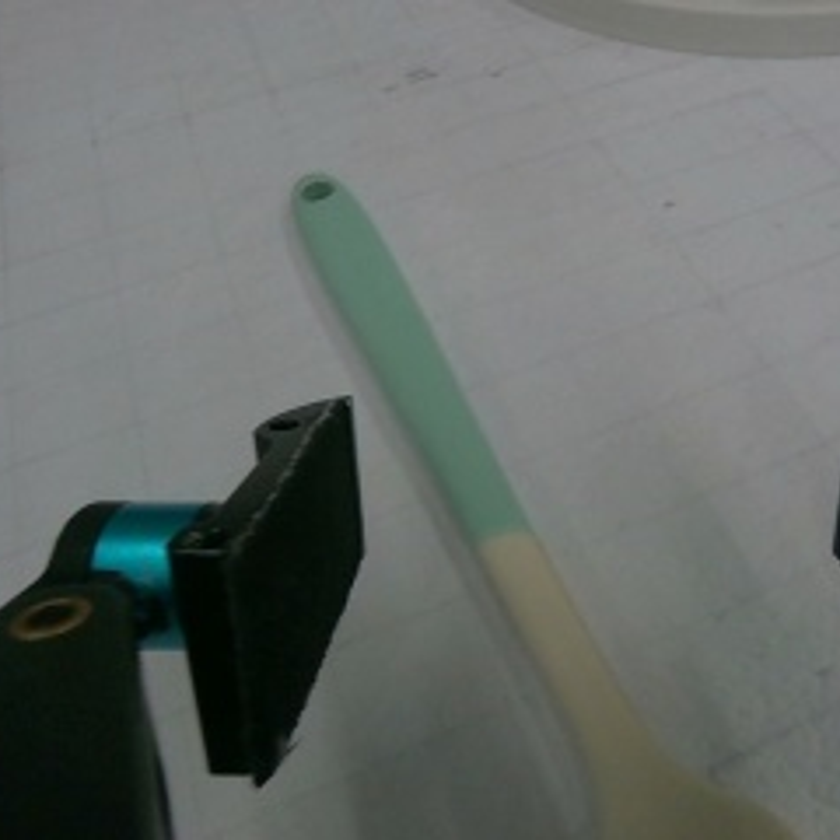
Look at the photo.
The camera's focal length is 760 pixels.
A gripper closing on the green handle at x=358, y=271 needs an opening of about 1.4 cm.
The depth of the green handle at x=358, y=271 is 16.8 cm.
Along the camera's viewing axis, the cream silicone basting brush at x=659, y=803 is 10.8 cm out.
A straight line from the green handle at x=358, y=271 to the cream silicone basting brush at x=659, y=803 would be 12.0 cm long.
